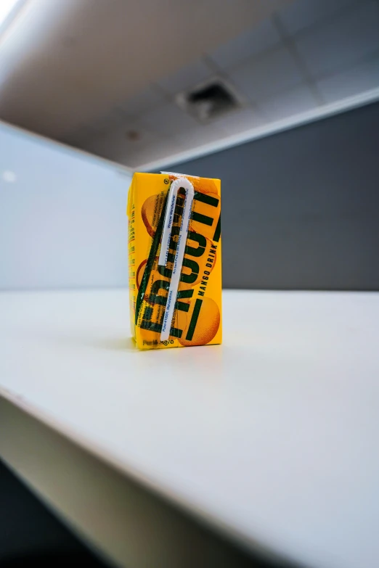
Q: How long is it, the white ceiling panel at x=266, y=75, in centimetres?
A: It measures roughly 52.9 centimetres.
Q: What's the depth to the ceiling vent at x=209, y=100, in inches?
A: 134.7 inches.
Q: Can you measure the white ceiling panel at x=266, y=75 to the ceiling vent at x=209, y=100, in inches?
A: 23.0 inches or so.
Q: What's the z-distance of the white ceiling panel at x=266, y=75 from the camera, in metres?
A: I'd say 3.060 metres.
